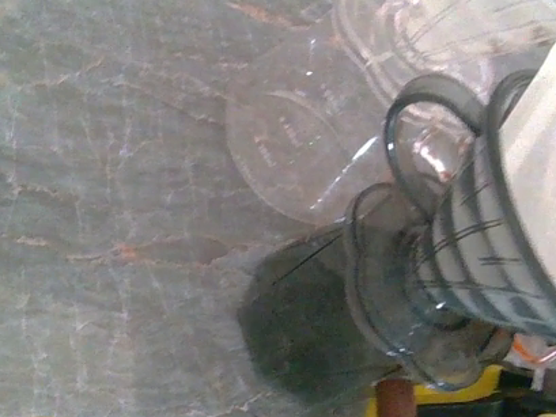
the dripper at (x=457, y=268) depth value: 17.4cm
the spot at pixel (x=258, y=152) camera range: 33.6cm
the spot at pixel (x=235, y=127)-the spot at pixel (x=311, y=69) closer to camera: the spot at pixel (x=235, y=127)
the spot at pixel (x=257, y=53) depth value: 37.1cm
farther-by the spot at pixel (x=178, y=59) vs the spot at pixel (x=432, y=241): 14.3cm
